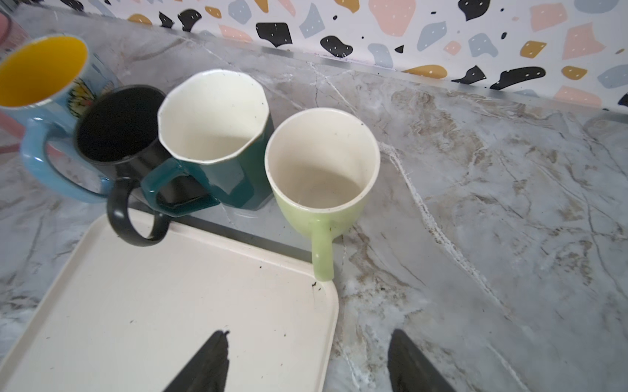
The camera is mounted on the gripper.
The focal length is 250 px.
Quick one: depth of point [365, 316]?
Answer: 22.9 cm or so.
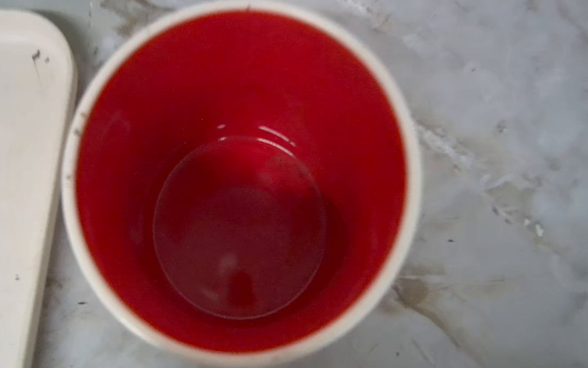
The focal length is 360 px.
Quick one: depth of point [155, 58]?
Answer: 9.5 cm or so.
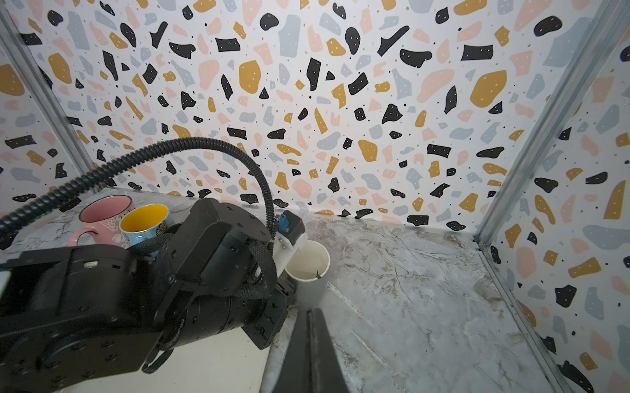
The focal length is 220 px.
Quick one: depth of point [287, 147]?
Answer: 58.4 cm or so.
